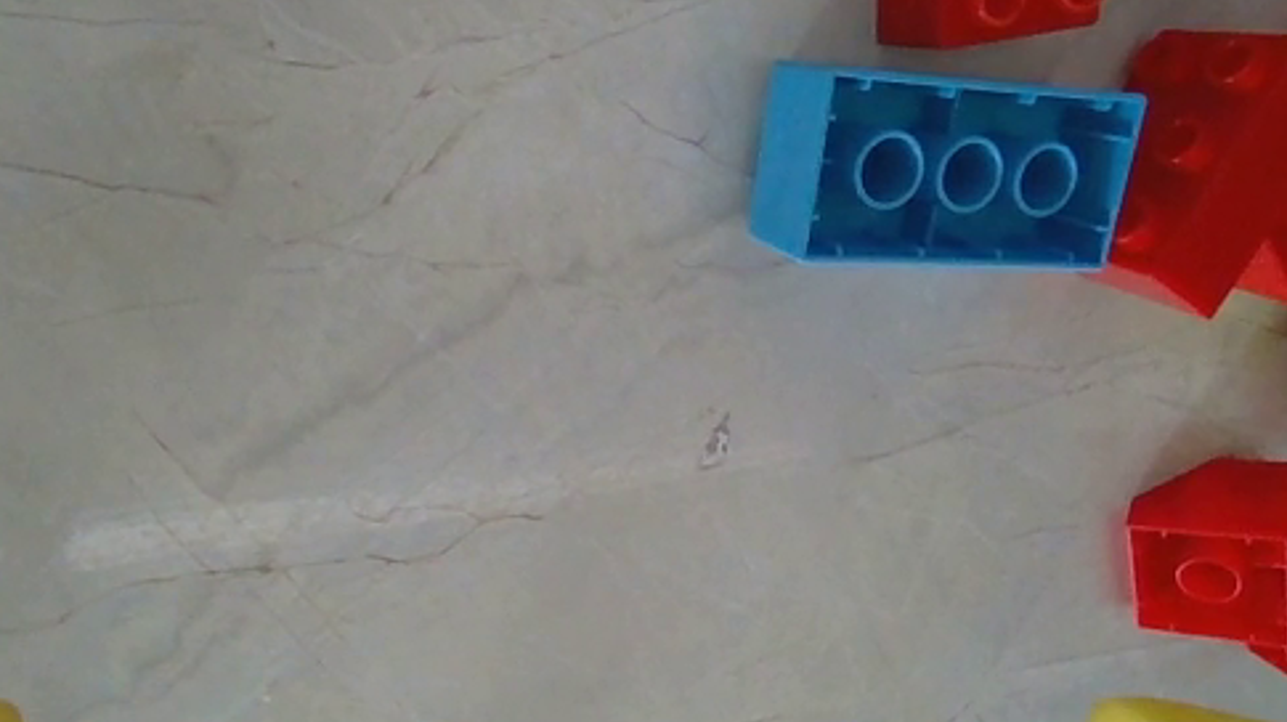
gripper opening for the blue brick at <916, 171> ... 31 millimetres.
the blue brick at <916, 171> size along longest axis ... 66 millimetres.
the blue brick at <916, 171> distance from viewpoint ... 175 millimetres.
